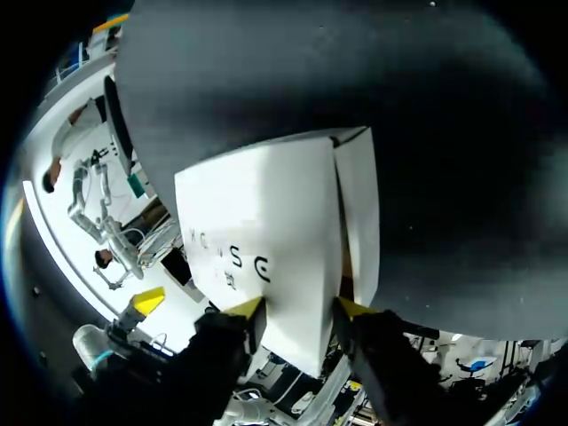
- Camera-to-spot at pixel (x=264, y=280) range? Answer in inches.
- about 4.2 inches
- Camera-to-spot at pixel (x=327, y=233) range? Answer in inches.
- about 3.0 inches
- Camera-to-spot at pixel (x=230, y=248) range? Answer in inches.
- about 4.8 inches
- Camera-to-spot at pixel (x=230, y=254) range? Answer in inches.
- about 4.8 inches
